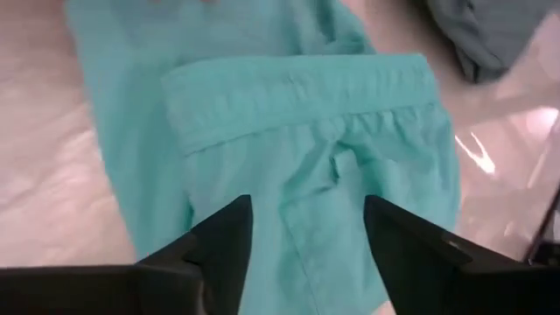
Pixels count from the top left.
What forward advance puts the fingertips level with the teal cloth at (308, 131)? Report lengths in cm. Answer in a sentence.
In the pointing direction, the distance still to close between the jaws and the teal cloth at (308, 131) is 9.4 centimeters.
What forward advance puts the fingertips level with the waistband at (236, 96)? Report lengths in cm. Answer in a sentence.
In the pointing direction, the distance still to close between the jaws and the waistband at (236, 96) is 8.3 centimeters.
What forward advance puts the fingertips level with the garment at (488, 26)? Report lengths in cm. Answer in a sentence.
In the pointing direction, the distance still to close between the jaws and the garment at (488, 26) is 25.5 centimeters.
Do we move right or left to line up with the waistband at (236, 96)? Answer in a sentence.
For alignment with the waistband at (236, 96), the direction of travel is left.
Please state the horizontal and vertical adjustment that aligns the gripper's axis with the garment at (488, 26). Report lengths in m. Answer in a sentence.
The alignment correction needed for the garment at (488, 26) in the gripper's frame is 0.223 meters right and 0.090 meters up.
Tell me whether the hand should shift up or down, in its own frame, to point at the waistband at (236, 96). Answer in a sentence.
In the gripper's own frame, pointing straight at the waistband at (236, 96) requires the gripper to move up.
